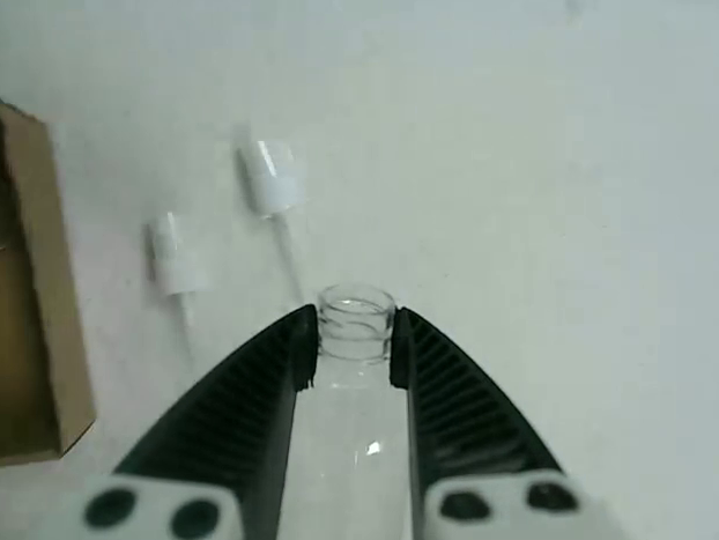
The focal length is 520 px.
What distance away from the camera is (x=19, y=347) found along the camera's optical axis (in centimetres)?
26.2

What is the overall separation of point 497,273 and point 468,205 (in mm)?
43

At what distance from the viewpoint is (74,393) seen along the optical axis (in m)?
0.251

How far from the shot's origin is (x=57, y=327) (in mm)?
246

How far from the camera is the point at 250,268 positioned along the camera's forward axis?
0.927 ft

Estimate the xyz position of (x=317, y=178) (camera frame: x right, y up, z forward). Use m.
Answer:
(-0.023, 0.050, 0.286)

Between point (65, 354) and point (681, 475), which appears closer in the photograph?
point (65, 354)

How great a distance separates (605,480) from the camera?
31.1 cm

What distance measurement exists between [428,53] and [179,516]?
28.3 cm

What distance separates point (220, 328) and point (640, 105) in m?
0.279

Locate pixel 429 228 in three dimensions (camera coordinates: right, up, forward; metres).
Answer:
(0.040, 0.024, 0.297)

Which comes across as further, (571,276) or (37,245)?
(571,276)

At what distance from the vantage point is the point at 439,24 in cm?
29.9

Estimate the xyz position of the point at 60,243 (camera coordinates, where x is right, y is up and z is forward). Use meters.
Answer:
(-0.147, 0.013, 0.261)

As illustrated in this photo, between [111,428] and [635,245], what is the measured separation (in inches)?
12.27

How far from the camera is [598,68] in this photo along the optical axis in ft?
1.018

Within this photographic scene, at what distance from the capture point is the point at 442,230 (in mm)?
298

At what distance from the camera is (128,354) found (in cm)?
27.4

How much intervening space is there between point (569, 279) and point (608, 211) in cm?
4.8

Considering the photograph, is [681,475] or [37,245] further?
[681,475]

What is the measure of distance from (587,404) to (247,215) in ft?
0.743
